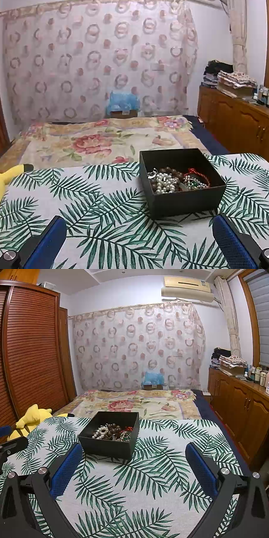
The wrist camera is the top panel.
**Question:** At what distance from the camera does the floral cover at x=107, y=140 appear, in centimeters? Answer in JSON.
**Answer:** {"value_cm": 119.8}

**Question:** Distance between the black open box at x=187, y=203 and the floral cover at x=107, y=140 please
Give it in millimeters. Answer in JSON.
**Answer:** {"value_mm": 970}

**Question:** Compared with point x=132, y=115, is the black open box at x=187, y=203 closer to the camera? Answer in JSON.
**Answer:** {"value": true}

